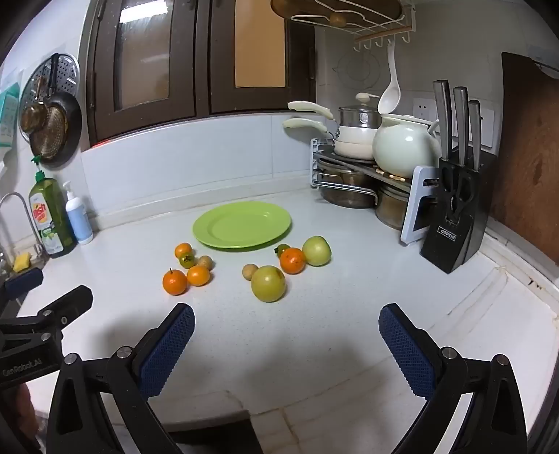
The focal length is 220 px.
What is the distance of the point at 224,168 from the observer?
62.6 cm

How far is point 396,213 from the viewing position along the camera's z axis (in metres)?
0.463

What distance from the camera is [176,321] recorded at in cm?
8.3

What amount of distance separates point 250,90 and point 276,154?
0.227m

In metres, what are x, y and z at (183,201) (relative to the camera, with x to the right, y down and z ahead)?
(-0.279, -0.076, 0.605)

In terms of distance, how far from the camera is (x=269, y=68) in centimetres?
60.1

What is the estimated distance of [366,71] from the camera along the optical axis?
513 millimetres

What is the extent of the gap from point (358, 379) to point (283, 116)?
65.9 centimetres

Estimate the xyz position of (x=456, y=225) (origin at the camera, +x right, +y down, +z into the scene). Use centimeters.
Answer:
(30.7, -0.7, 30.1)

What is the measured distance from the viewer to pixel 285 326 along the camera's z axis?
265mm

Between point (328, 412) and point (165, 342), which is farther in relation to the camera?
point (328, 412)

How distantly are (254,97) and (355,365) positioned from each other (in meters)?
0.715

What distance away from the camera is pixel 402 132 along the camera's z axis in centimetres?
35.5

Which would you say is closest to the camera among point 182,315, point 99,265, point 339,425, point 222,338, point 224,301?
point 182,315

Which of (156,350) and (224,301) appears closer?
(156,350)

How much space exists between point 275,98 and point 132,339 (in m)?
0.725

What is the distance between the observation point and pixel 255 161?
650mm

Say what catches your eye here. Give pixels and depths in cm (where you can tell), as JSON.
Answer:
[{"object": "pot rack", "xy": [356, 164], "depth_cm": 51.2}, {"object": "wooden board", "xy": [538, 162]}, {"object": "knife block", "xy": [458, 205], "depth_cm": 28.2}, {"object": "empty green plate", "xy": [243, 224], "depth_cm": 50.6}]
